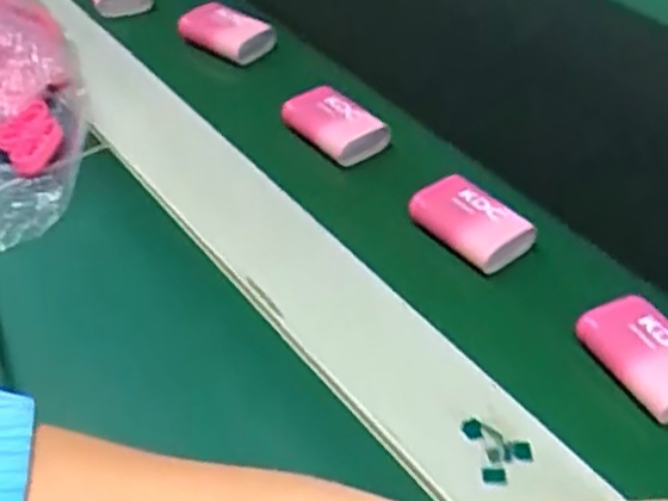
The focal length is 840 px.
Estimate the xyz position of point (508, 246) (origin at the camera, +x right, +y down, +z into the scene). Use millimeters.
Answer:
(77, -2, 369)

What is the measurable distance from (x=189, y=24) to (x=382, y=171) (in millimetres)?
147

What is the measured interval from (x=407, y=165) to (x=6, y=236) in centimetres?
19.4

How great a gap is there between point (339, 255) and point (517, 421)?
0.442 feet

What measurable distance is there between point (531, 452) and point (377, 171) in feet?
0.583

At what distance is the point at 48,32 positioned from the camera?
477mm

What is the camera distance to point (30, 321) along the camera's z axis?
0.400m

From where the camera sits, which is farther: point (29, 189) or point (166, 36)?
point (166, 36)

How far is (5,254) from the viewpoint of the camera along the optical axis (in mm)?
367

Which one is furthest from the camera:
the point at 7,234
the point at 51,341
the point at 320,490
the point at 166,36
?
the point at 166,36

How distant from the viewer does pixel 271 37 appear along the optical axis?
1.646 ft

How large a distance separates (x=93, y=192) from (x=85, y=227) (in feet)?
0.055

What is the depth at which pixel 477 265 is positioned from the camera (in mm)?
367

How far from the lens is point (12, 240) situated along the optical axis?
0.367 metres

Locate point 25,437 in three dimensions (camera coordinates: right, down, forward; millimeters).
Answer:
(-80, 48, 218)

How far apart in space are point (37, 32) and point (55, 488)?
1.078 feet

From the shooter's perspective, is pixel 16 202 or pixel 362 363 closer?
pixel 16 202

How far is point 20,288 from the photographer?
385 mm

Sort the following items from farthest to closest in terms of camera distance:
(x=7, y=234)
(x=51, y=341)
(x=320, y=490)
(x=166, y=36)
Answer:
(x=166, y=36), (x=51, y=341), (x=7, y=234), (x=320, y=490)

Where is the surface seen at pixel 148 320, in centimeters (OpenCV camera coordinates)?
(-9.6, 3.6, 43.7)

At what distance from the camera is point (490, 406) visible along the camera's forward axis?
0.302 metres

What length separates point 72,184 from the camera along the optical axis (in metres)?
0.390
